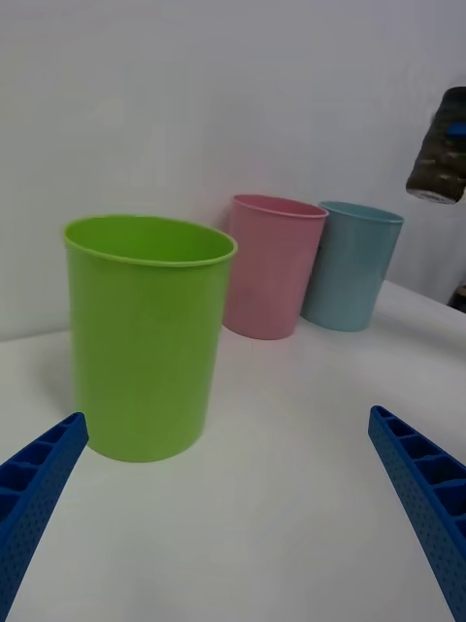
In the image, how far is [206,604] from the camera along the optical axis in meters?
0.278

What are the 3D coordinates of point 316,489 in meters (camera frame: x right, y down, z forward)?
(0.086, 0.176, 0.380)

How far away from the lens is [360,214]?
28.26 inches

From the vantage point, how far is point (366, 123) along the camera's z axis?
77.6cm

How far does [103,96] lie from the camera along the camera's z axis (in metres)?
0.474

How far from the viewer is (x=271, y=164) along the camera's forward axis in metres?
0.680

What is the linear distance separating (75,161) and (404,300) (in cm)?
74.9

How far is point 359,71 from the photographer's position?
2.311 ft

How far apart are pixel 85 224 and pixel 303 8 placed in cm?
50.3

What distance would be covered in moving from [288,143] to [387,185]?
1.134 ft

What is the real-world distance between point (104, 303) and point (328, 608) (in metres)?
0.296

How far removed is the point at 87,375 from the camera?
35.5 centimetres

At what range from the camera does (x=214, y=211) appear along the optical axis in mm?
651

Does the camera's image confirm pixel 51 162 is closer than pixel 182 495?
No

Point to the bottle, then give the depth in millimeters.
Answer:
[443,146], 422 millimeters

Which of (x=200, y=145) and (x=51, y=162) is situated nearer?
(x=51, y=162)

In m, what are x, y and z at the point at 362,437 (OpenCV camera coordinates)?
(0.156, 0.148, 0.452)

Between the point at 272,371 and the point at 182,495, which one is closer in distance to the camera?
the point at 182,495
